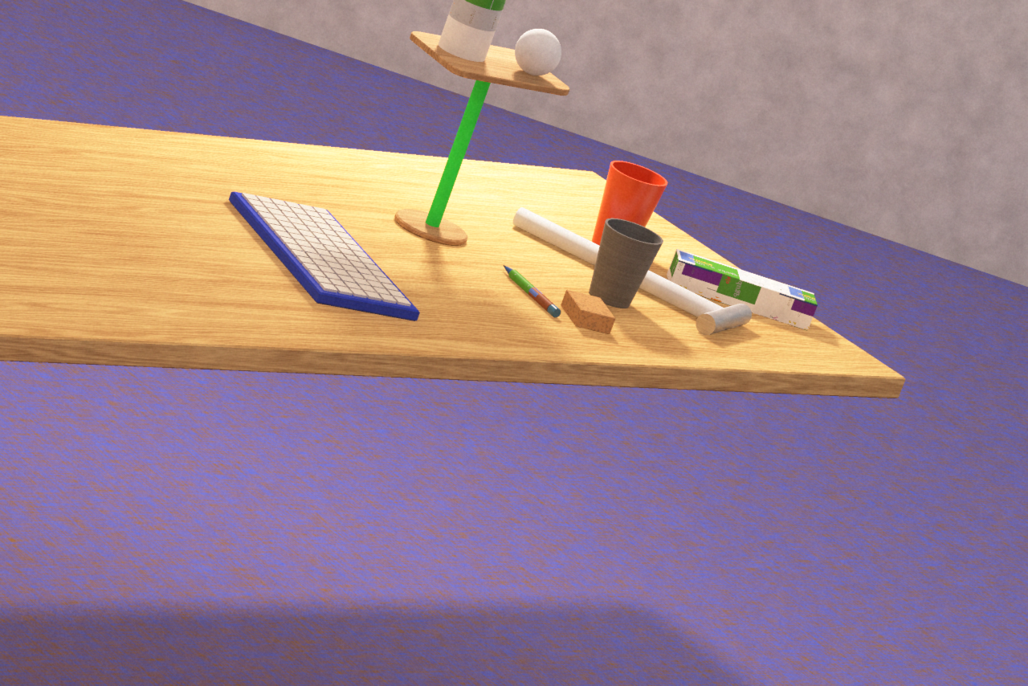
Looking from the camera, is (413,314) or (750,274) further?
(750,274)

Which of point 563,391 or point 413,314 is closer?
point 413,314

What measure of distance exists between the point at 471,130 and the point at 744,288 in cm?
43.4

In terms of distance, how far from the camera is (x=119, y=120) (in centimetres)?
715.7

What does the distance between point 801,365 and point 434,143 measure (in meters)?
2.850

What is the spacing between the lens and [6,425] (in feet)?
18.369

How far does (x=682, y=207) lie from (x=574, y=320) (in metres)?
3.148

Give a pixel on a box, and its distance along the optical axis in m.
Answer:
(743,289), 5.093 m

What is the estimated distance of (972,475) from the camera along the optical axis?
693.1 centimetres

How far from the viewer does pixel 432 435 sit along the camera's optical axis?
20.230ft

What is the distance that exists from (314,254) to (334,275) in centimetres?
5.9

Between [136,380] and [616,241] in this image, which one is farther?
[136,380]

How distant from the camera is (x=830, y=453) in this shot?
677.0 centimetres

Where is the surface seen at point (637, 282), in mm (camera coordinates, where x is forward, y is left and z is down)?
(4915, -151, -74)

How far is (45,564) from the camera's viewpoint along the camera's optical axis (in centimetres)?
519.1

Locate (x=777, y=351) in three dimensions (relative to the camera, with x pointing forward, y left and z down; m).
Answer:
(4.983, -0.327, 0.010)

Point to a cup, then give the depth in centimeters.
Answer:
(622, 261), 489.3 centimeters

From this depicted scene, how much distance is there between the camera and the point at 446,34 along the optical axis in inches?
191.21

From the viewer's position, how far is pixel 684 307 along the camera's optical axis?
16.389ft
